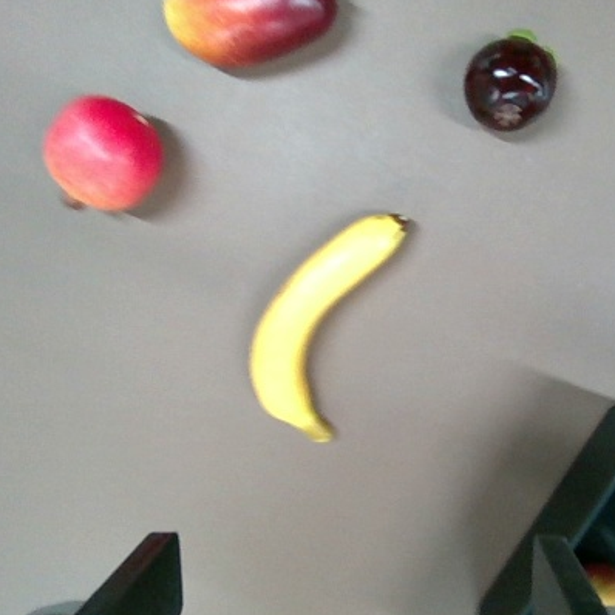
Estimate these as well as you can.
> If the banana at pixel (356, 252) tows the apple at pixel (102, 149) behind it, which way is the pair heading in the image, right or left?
right
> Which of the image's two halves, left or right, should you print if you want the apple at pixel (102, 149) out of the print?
right
